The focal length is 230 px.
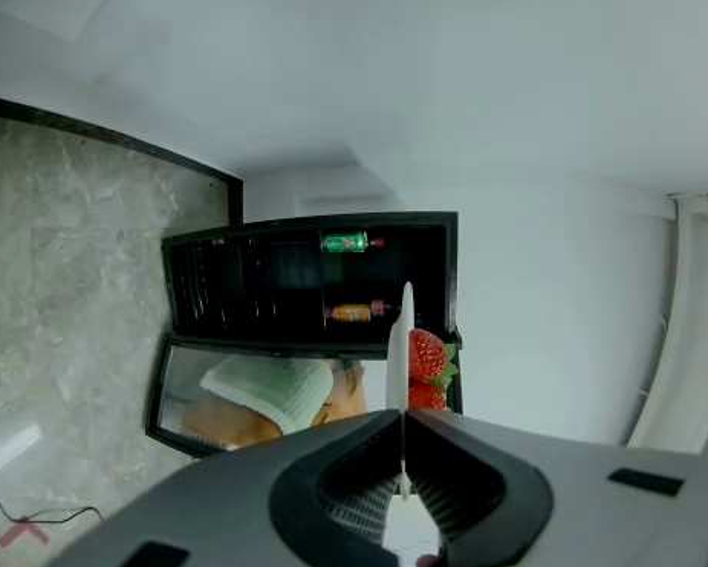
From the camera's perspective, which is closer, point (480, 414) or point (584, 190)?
point (584, 190)

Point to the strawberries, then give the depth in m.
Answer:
(427, 366), 0.129 m

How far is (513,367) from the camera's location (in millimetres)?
887

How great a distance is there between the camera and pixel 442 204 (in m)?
0.88

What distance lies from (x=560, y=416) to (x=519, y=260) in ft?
3.03

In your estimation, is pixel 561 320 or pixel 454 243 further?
pixel 561 320

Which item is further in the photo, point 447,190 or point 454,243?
point 447,190

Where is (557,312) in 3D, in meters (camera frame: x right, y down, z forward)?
(0.917, 0.131, 0.800)

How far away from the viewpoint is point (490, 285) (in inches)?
34.61

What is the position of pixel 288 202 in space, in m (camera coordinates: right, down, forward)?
(-0.308, -0.370, 1.039)

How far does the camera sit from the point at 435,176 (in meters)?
0.86

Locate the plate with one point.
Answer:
[399,333]

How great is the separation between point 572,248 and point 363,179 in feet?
3.24

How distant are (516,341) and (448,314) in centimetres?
60.5

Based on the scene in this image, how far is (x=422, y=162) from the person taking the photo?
2.797 ft

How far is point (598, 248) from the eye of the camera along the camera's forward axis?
70.2 cm

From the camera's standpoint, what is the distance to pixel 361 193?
95.0 centimetres

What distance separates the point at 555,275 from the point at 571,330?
29.4 cm

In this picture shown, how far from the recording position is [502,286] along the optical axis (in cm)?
86.4
